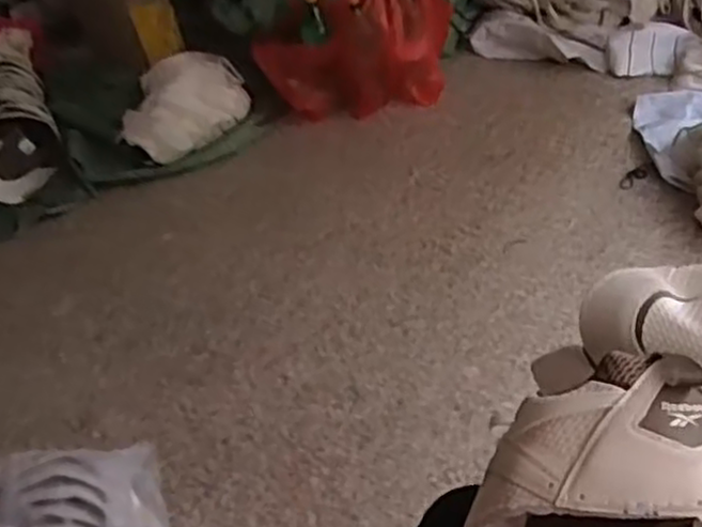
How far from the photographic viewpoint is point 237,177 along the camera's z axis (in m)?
1.625

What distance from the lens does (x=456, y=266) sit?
1.308 metres

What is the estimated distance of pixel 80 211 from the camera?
1.557 metres

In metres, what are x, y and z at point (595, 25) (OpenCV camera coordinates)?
(0.572, -0.555, 1.803)

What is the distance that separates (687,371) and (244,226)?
123.4 centimetres

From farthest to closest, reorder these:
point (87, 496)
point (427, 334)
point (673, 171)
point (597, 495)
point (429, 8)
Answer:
point (429, 8), point (673, 171), point (427, 334), point (87, 496), point (597, 495)

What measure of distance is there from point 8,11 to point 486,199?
136.6cm

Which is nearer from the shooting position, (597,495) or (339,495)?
(597,495)

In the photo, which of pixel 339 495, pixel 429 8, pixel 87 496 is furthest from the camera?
pixel 429 8

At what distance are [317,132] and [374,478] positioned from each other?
2.919 feet

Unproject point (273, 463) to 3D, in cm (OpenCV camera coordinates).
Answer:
(-9.8, 26.6, 106.3)

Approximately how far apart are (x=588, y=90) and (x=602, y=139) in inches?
8.12

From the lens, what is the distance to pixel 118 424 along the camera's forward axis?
1.135 meters

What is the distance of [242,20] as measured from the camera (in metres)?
1.746

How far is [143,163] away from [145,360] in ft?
1.707

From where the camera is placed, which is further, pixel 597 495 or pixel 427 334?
pixel 427 334

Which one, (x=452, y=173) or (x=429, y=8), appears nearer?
(x=452, y=173)

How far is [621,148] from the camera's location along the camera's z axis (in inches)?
58.47

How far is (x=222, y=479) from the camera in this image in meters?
1.054

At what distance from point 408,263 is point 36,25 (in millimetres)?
1233

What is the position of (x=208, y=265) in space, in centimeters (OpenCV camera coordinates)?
(-23.1, 0.8, 143.2)

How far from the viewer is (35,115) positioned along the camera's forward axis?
1639 mm

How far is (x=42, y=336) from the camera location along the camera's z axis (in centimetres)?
128.6
